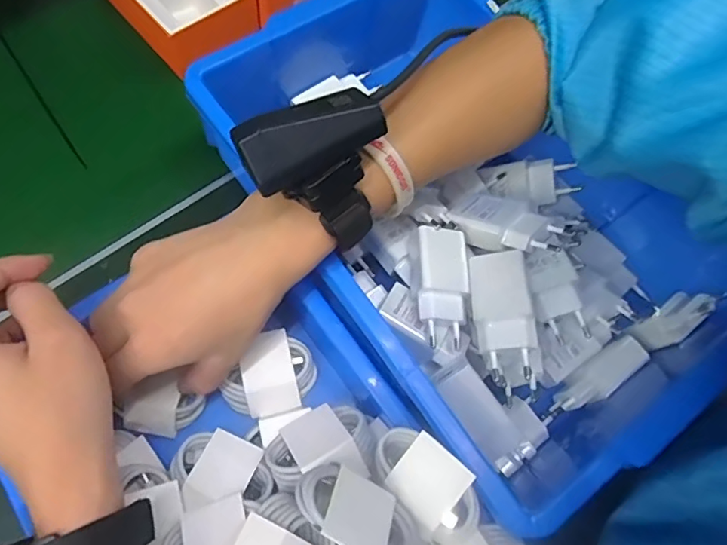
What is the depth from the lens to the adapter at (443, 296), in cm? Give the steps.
Edge pixels: (439, 226), (437, 348)
Actual span parallel to the image plane ~ 8.2 cm
Apparent span = sqrt((439 - 437)**2 + (348 - 226)**2) = 122 px
Focal length ~ 510 px
Distance = focal length * actual span / apparent span = 510 * 8.2 / 122 = 34.3 cm
